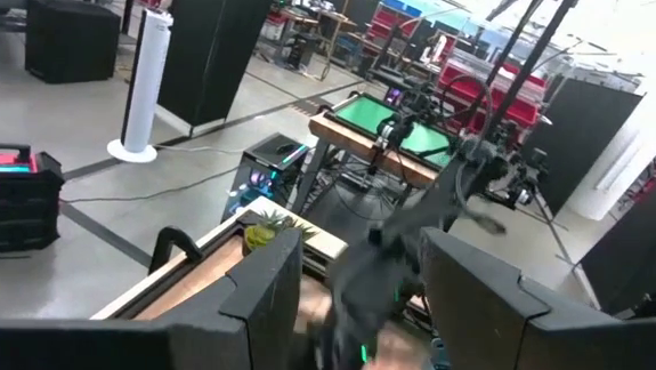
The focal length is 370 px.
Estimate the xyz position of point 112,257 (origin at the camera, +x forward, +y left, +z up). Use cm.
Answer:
(171.1, 99.7, -33.5)

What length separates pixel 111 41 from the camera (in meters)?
3.224

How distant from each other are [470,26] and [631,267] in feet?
11.253

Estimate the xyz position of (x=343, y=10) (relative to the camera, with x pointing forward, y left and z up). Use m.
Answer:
(5.660, -0.249, 2.691)

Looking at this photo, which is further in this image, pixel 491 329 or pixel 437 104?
pixel 437 104

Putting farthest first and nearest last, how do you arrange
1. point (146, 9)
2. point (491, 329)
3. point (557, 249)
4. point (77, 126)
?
point (557, 249) > point (77, 126) > point (146, 9) > point (491, 329)

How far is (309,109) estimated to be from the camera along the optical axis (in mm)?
4967

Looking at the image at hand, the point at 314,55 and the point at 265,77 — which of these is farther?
the point at 314,55

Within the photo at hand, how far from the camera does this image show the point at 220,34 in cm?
286.0

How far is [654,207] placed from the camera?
3083 mm

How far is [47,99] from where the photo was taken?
270.5 cm

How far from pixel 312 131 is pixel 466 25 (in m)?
4.086

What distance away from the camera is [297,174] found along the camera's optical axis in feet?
7.201

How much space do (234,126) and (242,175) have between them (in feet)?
5.651

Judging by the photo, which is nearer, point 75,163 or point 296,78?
point 75,163

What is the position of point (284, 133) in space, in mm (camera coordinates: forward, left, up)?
(3985, 465, 560)

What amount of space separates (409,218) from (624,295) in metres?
3.491

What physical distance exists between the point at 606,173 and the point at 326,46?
4322 millimetres

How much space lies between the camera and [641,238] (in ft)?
9.997

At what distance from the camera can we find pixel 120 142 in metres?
2.547

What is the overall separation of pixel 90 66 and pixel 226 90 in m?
1.161

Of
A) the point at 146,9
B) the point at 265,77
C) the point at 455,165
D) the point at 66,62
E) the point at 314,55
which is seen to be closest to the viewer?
the point at 455,165

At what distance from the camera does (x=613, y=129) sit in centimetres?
422.6
